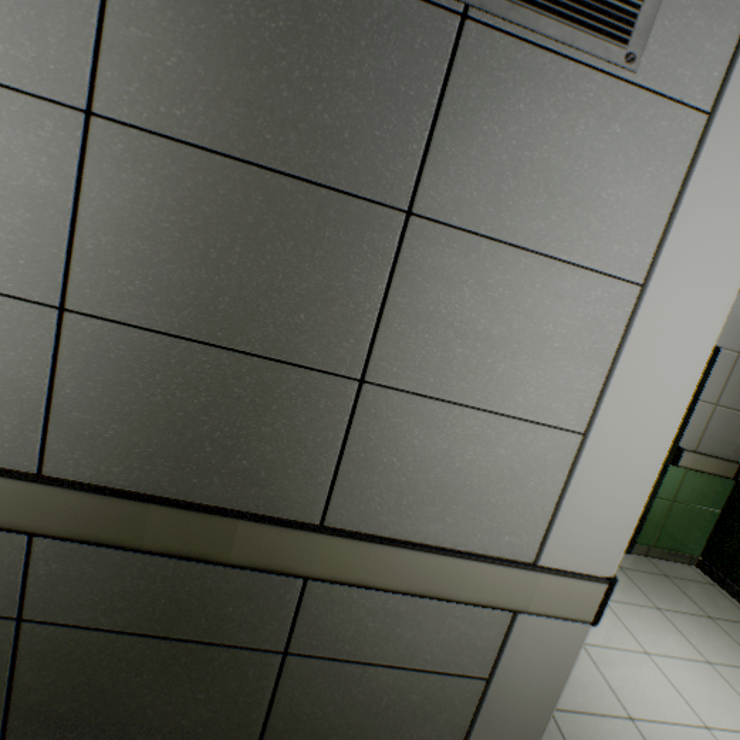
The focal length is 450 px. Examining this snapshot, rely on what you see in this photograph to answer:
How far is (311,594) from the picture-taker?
1.49m

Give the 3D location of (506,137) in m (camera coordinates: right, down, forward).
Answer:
(0.37, -0.62, 1.21)

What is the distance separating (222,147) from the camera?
115 centimetres

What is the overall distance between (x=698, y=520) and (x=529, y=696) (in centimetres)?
381

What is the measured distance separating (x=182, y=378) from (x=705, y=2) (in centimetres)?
172

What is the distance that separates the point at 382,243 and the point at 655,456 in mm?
1116

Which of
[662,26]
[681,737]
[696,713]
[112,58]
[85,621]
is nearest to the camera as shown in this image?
[112,58]

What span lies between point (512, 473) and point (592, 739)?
1863mm

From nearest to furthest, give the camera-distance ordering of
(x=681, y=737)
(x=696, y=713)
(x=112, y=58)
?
(x=112, y=58)
(x=681, y=737)
(x=696, y=713)

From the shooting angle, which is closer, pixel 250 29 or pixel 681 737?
pixel 250 29

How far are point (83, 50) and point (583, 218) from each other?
1.33 metres

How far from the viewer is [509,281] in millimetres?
1301

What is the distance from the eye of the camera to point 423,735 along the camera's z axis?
5.52ft

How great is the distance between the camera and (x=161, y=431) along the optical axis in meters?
1.31

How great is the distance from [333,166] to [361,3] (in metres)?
0.38

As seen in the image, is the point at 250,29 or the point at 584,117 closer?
the point at 250,29

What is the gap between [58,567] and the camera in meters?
1.39

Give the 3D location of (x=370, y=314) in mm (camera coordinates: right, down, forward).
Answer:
(1, -157, 1287)

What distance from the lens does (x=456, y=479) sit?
1440 millimetres

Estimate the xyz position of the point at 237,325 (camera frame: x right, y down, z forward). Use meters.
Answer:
(-0.36, -0.12, 1.26)

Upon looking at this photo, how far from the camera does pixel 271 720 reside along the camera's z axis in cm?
160

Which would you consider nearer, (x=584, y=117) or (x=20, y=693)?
(x=584, y=117)

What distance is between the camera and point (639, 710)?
2.53 m
